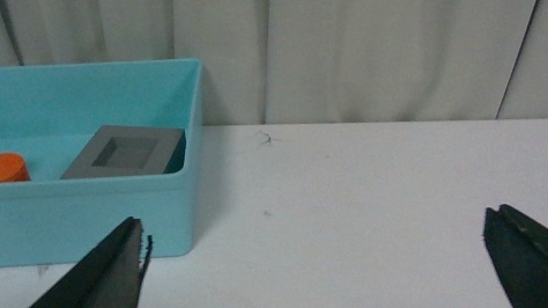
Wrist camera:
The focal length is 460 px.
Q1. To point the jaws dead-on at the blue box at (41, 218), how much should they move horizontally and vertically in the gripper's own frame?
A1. left by 19.5 cm / down by 20.0 cm

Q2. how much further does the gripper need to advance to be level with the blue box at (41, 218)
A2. 21.8 cm

